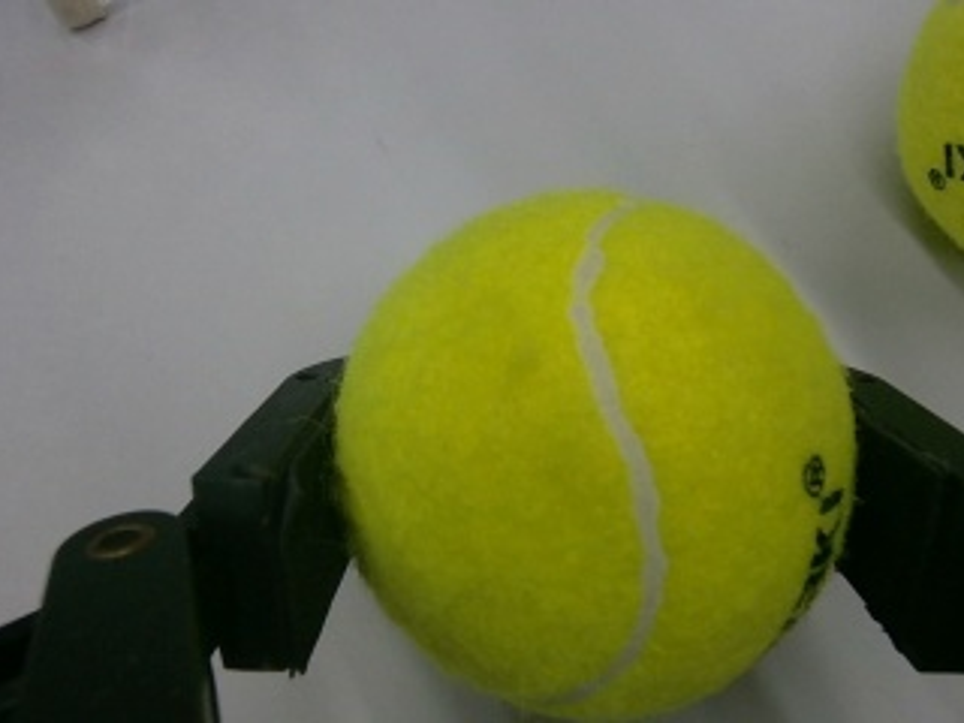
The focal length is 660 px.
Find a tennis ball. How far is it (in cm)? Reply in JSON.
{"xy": [597, 453], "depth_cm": 6.1}
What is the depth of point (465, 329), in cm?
6.6
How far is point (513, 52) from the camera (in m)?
0.154
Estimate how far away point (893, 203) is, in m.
0.135
